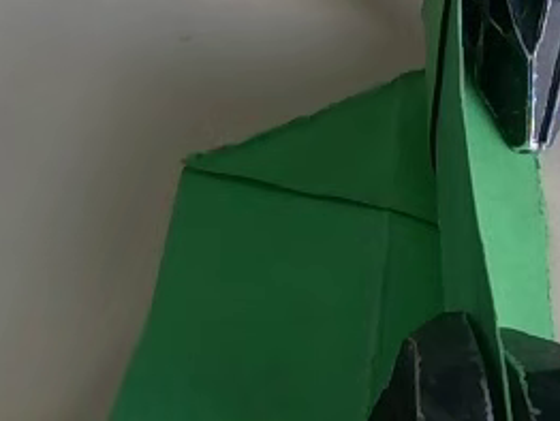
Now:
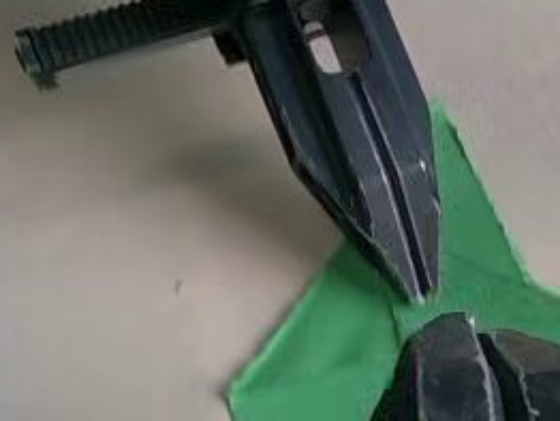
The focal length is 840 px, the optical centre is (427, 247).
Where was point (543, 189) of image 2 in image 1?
out of view
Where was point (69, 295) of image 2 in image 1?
out of view
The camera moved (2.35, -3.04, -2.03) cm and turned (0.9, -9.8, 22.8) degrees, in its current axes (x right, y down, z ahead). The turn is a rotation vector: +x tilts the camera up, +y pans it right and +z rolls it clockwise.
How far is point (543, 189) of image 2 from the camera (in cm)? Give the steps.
In image 1: out of view, so can't triangulate
Estimated depth ≈ 20.5 cm
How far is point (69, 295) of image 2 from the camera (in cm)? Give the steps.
In image 1: out of view, so can't triangulate
Estimated depth ≈ 18.6 cm
